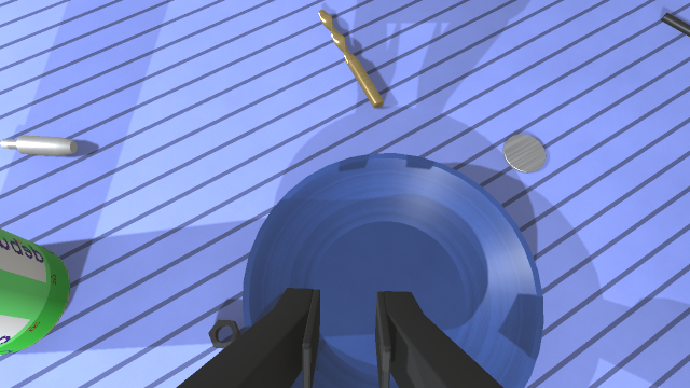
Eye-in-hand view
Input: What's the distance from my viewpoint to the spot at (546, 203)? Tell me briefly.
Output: Roughly 0.255 metres from the viewpoint.
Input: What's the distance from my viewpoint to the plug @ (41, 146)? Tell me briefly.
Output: Roughly 0.243 metres from the viewpoint.
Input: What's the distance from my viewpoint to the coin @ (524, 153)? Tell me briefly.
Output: Roughly 0.263 metres from the viewpoint.
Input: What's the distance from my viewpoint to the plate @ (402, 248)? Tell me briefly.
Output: Roughly 0.237 metres from the viewpoint.
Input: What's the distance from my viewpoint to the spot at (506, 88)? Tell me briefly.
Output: Roughly 0.281 metres from the viewpoint.
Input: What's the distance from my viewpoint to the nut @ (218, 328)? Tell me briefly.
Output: Roughly 0.217 metres from the viewpoint.
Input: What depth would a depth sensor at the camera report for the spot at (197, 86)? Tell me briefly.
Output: Somewhere near 0.272 metres.
